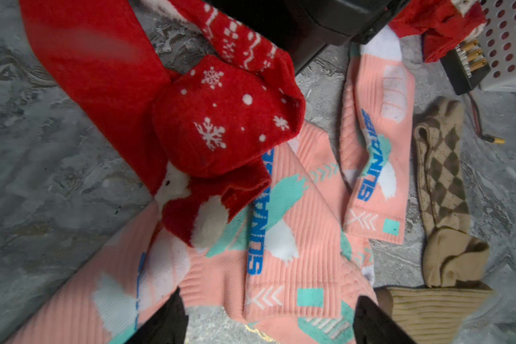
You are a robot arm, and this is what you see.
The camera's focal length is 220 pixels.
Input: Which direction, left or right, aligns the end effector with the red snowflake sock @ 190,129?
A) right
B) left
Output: B
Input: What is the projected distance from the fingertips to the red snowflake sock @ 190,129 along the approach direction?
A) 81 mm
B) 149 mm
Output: A
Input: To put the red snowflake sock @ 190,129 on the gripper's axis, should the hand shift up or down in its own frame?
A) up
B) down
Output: A
